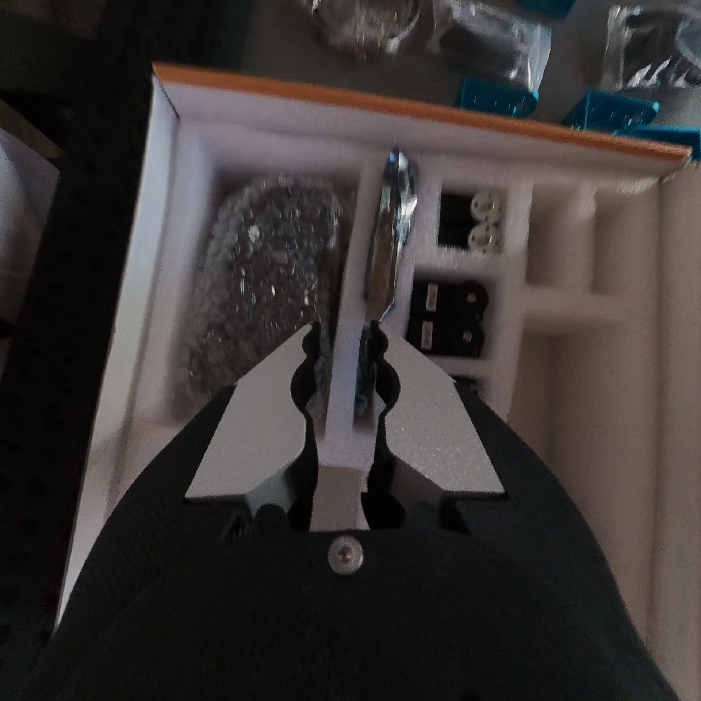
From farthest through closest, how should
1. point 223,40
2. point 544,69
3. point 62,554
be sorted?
1. point 544,69
2. point 223,40
3. point 62,554

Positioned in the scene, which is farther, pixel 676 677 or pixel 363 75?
pixel 363 75

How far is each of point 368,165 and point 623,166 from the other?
0.476 ft

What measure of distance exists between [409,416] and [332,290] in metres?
0.105

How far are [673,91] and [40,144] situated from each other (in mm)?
928

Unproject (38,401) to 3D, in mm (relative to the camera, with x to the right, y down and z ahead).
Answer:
(-206, 34, 195)

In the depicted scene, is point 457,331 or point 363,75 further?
point 363,75

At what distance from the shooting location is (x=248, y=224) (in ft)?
0.525

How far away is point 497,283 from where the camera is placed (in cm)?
16.6

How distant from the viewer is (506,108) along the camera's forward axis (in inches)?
9.43

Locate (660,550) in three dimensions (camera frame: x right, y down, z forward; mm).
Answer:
(158, 102, 150)

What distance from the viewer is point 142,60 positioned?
21.5cm

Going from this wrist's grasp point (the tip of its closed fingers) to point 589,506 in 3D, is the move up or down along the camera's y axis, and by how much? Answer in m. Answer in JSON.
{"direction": "down", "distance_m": 0.104}

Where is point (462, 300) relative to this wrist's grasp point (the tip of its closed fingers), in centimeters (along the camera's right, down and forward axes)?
(6.5, -1.5, 1.3)

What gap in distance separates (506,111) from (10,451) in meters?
0.441

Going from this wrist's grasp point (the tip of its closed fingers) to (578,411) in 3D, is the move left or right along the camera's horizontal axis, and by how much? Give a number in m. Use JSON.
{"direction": "right", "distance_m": 0.146}

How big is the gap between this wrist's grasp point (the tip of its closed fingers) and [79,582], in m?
0.124

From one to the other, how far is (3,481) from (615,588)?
0.305m

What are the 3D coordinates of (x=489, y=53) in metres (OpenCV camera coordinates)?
(0.110, -0.235, 0.232)

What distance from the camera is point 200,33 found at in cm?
21.9

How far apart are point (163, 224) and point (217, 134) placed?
5.8cm

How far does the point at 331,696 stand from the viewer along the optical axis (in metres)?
0.037

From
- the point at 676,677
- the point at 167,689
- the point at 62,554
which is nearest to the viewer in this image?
the point at 167,689

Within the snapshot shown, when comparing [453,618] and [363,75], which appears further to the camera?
[363,75]

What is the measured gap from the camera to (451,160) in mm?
169

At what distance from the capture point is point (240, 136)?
161 mm

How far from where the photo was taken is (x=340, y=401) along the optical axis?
0.517ft
